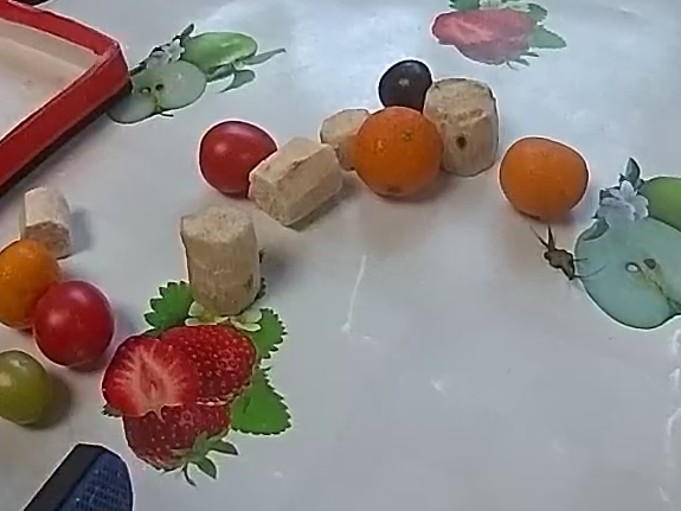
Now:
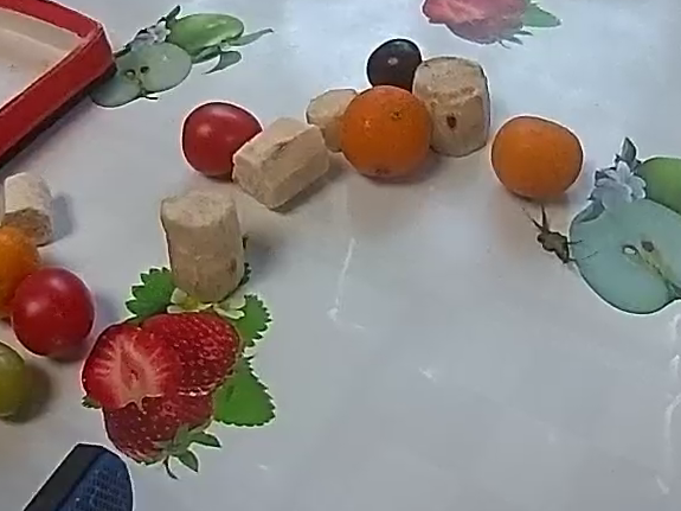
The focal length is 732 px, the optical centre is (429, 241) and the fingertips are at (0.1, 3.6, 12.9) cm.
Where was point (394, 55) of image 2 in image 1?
[405, 76]
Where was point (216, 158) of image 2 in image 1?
[232, 175]
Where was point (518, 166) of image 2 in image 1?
[525, 186]
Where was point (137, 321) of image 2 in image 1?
[156, 333]
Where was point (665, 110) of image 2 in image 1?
[668, 130]
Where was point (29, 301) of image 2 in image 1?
[50, 313]
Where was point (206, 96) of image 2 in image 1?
[222, 115]
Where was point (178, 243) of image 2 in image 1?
[196, 258]
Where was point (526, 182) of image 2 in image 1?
[533, 201]
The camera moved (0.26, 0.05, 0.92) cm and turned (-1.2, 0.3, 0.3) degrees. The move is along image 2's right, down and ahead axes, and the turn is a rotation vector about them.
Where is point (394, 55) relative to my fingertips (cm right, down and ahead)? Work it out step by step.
Same point in image 1: (405, 76)
Lens distortion: small
Corrected for the turn = (405, 76) rotated by (1.2, -0.3, -0.3) degrees = (400, 60)
Shift in x = 400 - 394 = 6 px, too small to triangulate
Estimated depth ≈ 32.2 cm
Right of the camera ≈ -1.6 cm
Down from the camera ≈ -8.4 cm
From the fingertips = (right, down, depth) - fingertips = (-1.6, -8.4, 32.2) - (0.1, 3.6, 12.9) = (-1.7, -12.0, 19.3) cm
Would closing now pinch that exact spot? no
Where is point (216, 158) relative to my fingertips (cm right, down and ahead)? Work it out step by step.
Same point in image 1: (232, 175)
Lens distortion: too large to triangulate
Estimated depth ≈ 28.9 cm
Right of the camera ≈ -8.7 cm
Down from the camera ≈ -3.4 cm
From the fingertips = (right, down, depth) - fingertips = (-8.7, -3.4, 28.9) - (0.1, 3.6, 12.9) = (-8.8, -7.0, 16.0) cm
Would closing now pinch that exact spot? no
